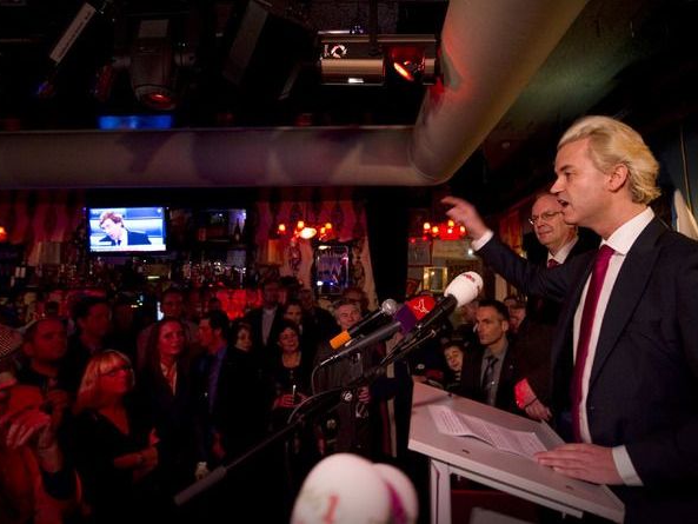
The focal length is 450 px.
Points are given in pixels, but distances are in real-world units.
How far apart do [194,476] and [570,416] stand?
9.75 ft

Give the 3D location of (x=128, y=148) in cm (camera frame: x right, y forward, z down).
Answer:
(-240, 477, -123)

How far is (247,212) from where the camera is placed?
8216mm

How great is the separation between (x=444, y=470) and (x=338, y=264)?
762cm

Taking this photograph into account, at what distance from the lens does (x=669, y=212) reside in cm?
344

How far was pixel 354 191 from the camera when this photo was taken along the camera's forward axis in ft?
24.2

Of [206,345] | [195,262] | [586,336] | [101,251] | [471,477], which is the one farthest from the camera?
[195,262]

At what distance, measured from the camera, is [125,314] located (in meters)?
5.83

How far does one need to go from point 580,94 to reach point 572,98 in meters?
0.09

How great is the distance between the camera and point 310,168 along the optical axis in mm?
4816

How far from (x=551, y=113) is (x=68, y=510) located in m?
5.34

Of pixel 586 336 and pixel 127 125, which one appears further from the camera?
pixel 127 125

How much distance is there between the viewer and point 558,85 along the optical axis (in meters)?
4.35

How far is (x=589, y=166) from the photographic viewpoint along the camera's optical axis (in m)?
1.43

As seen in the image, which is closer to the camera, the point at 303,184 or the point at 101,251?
the point at 303,184

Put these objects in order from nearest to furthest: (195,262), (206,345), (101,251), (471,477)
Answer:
(471,477) → (206,345) → (101,251) → (195,262)

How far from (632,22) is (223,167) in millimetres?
3787

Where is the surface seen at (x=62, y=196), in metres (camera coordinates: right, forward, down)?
(-4.38, 6.64, -1.01)

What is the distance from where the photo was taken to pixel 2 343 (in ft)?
4.71

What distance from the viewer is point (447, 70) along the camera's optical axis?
2.71m

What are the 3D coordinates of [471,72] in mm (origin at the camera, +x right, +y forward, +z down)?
(662, 2488, -1034)

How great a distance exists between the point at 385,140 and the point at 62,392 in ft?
12.0

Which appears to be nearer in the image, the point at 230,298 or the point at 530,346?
the point at 530,346
